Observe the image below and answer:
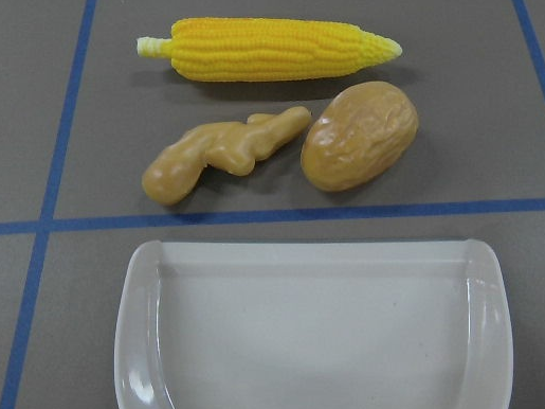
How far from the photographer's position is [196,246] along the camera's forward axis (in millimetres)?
350

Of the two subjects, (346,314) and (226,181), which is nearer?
(346,314)

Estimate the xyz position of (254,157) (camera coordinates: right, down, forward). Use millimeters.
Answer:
(-13, -34, 361)

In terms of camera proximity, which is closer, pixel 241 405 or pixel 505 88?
pixel 241 405

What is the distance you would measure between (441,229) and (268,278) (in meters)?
0.128

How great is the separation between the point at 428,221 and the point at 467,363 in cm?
10.1

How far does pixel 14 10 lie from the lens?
482 mm

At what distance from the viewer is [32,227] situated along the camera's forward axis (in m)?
0.373

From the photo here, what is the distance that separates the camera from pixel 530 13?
0.433m

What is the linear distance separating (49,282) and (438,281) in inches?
10.61

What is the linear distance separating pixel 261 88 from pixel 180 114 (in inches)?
2.79

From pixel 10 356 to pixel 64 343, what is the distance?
0.036 metres

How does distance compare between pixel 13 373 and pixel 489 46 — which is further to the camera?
pixel 489 46

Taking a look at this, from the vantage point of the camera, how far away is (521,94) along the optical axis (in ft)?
1.291

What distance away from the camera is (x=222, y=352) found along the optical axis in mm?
318

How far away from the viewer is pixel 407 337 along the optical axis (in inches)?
12.24

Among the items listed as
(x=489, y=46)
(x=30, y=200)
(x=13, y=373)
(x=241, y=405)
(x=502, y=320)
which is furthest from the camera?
(x=489, y=46)

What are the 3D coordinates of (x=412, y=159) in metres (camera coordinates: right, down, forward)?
(0.107, -0.035, 0.374)

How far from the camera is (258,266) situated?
339 mm

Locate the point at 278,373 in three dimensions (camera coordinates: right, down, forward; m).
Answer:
(0.004, 0.107, 0.308)

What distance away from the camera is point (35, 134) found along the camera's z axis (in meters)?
0.413

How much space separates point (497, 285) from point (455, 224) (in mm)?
68

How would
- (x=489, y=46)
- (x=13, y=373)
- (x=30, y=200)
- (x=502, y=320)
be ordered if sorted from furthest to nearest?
(x=489, y=46), (x=30, y=200), (x=13, y=373), (x=502, y=320)
